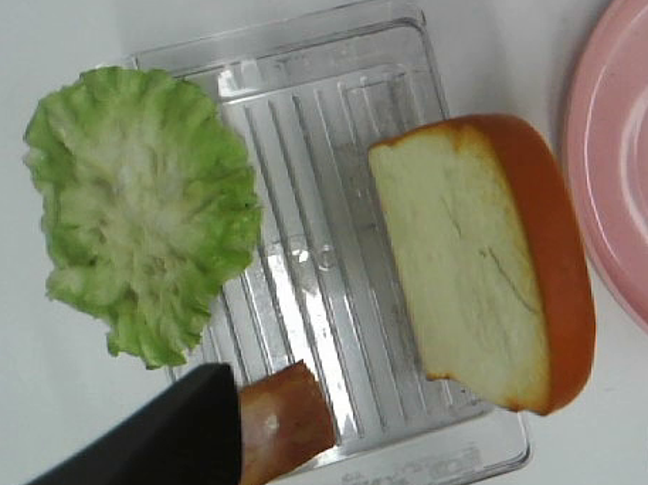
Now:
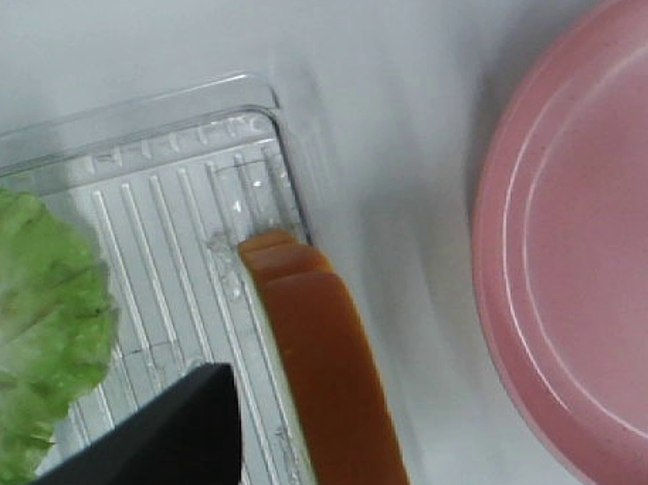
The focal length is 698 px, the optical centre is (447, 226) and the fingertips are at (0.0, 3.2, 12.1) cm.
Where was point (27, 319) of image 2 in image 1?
[198, 205]
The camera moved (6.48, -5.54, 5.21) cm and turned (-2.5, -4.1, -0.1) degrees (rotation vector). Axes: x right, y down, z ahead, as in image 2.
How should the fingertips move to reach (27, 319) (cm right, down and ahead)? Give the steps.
Same point in image 1: (198, 205)
Lens distortion: small
Corrected for the turn = (198, 205) rotated by (2.5, 4.1, 0.1) degrees = (253, 175)
Disparity in x = 253 − 27 = 226 px
Pixels from centre = 253 − 447 = -194 px
Depth = (focal length × move right − pixels from centre × move ahead) ÷ disparity = (698 × 6.48 − (-194) × 5.21) ÷ 226 = (4523.04 − (-1010.74)) ÷ 226 = 5533.78 ÷ 226 = 24.5 cm
Right of the camera ≈ -14.5 cm
Down from the camera ≈ 3.2 cm
From the fingertips = (right, down, depth) − fingertips = (-14.5, 3.2, 24.5) − (0.0, 3.2, 12.1) = (-14.5, 0.0, 12.4) cm
Between the fingers? no
